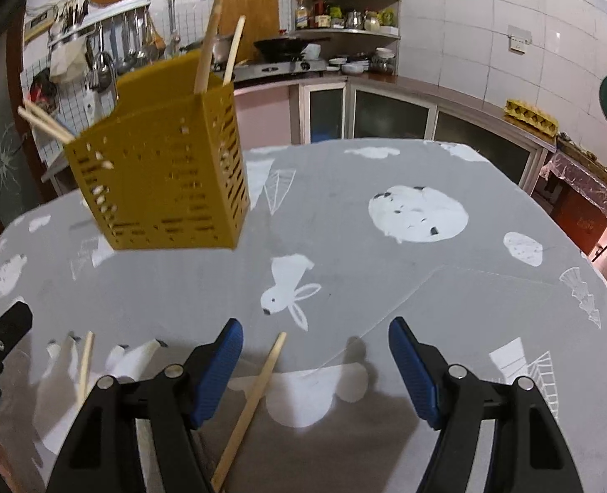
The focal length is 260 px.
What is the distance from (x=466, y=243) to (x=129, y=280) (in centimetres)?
31.2

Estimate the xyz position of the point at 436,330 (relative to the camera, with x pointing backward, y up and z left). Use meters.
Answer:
(-0.149, -0.057, -0.089)

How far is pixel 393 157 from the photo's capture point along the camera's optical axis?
1.065ft

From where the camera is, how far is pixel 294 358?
0.144 metres

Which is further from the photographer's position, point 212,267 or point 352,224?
point 352,224

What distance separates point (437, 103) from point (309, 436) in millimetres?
1203

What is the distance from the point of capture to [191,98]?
13.0 cm

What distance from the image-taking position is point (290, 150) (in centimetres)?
33.8

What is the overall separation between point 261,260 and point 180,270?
71 millimetres

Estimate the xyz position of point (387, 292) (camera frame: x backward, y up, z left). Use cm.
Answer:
(-17.5, -3.3, -6.0)

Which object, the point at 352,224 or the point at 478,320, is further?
the point at 352,224

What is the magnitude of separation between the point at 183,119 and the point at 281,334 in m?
0.154

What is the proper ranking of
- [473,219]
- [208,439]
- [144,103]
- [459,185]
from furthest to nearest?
[459,185]
[473,219]
[144,103]
[208,439]

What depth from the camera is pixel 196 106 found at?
13.4 cm

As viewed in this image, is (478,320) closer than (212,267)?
Yes

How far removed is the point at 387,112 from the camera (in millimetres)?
1136

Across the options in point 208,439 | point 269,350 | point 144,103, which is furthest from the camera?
point 144,103

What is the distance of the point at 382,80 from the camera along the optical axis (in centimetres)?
109.6

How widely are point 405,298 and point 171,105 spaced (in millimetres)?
208

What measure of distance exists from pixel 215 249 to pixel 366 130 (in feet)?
4.448

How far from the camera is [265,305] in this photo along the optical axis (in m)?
0.171

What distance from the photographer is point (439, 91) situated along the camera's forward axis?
0.984m

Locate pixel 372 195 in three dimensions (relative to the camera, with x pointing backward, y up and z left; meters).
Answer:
(-0.261, 0.055, -0.073)
